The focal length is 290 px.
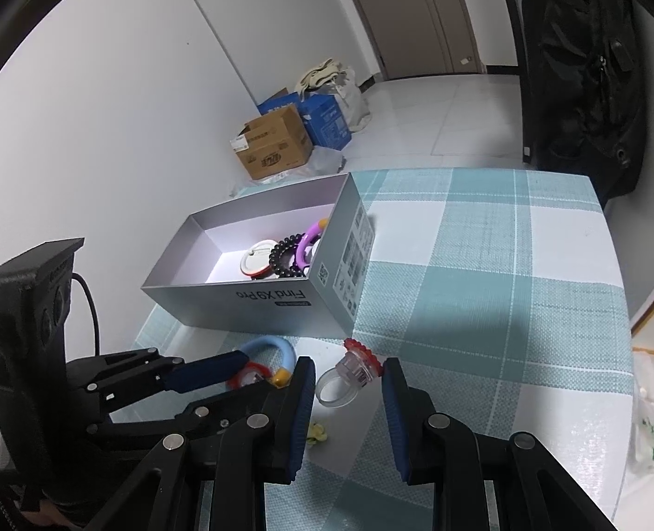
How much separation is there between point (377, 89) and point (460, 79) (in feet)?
2.168

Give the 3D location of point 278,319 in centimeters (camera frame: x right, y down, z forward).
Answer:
(-3.1, 3.5, 18.1)

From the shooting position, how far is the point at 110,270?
786 millimetres

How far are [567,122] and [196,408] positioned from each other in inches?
18.55

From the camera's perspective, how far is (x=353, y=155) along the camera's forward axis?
1276 millimetres

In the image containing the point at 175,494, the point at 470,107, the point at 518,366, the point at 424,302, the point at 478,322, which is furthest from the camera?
the point at 470,107

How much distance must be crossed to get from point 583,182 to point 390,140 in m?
1.206

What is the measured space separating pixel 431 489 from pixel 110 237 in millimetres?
1065

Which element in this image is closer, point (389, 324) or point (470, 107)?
point (389, 324)

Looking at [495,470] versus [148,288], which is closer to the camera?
[495,470]

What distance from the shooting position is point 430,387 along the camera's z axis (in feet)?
0.445

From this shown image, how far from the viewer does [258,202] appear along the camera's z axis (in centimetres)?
23.9

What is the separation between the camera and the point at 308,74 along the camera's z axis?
1.222 m

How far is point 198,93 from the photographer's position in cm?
94.4

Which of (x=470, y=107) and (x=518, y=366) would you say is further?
(x=470, y=107)

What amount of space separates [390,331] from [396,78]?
2.574 m

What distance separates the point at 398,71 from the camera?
1.985 m

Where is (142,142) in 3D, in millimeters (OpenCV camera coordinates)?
(-671, -454, 809)

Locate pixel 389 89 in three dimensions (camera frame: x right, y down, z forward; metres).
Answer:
(0.441, -1.357, 1.862)

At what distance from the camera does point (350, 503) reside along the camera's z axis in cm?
10.8

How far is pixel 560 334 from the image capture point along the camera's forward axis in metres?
0.117

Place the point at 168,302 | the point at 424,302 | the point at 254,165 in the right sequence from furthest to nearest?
the point at 254,165
the point at 168,302
the point at 424,302

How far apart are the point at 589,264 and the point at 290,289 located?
7.61 inches
